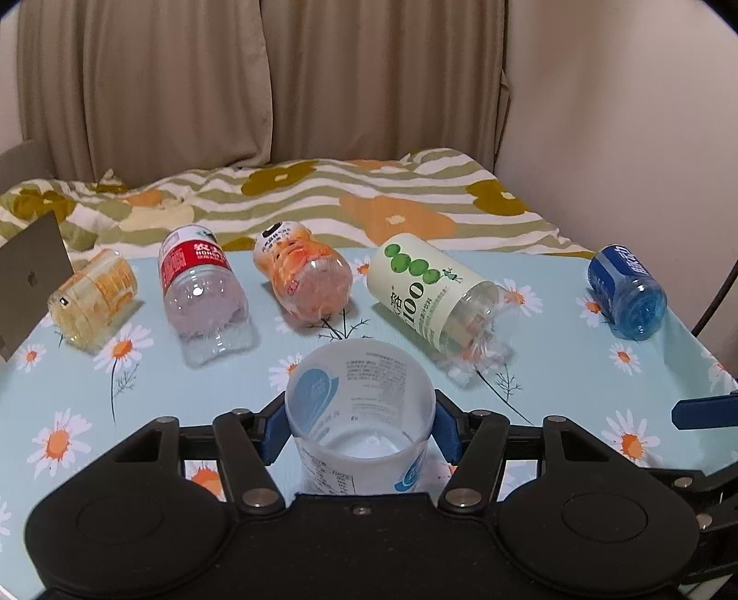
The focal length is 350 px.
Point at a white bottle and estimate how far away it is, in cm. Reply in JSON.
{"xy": [437, 294], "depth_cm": 22.0}
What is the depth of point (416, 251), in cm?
24.4
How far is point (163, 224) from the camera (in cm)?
79.8
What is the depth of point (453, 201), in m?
0.92
